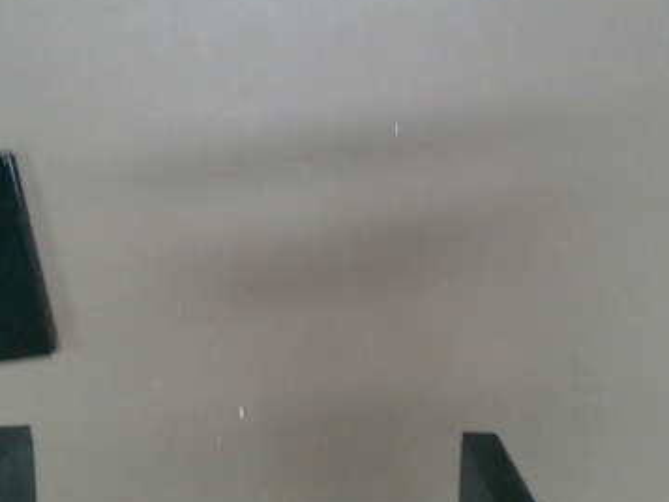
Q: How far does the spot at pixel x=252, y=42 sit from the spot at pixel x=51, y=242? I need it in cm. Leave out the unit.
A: 21.1
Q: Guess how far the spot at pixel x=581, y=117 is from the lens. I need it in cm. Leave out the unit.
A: 52.8
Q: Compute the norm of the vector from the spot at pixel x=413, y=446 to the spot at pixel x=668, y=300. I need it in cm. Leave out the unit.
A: 22.7
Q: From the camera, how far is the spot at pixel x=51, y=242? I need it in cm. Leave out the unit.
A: 53.4
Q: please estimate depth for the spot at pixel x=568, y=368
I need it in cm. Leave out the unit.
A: 58.1
